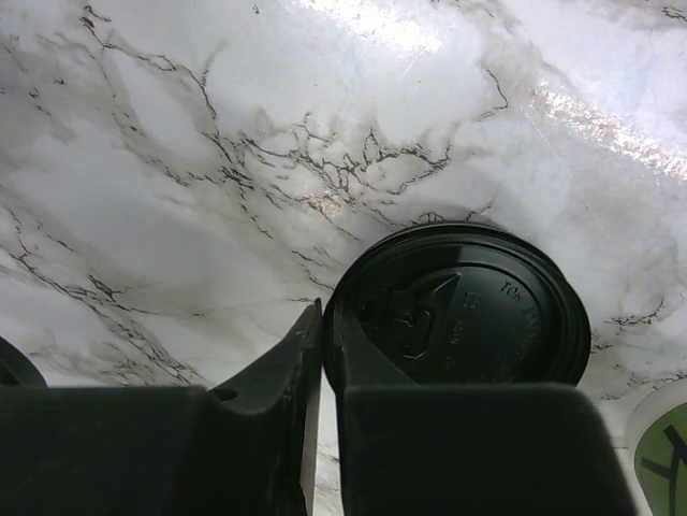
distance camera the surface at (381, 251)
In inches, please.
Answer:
Approximately 6.3 inches
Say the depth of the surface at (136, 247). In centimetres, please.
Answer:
Approximately 19.0 centimetres
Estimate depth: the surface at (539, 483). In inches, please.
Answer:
Approximately 1.2 inches
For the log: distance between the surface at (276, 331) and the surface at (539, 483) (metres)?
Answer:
Approximately 0.173 metres
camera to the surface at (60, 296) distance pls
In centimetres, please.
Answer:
Approximately 20.7 centimetres
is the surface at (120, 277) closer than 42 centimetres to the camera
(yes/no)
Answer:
Yes
